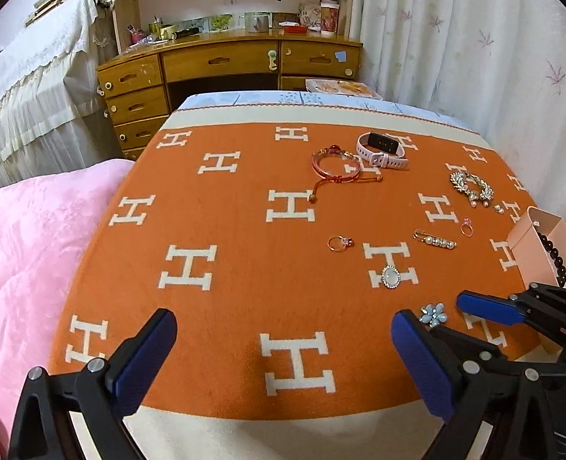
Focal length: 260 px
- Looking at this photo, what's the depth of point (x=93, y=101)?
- I'd estimate 856 millimeters.
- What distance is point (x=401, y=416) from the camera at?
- 125 millimeters.
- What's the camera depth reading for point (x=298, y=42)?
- 818 millimeters, roughly.
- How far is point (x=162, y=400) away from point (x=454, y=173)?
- Best guess: 424 millimeters.
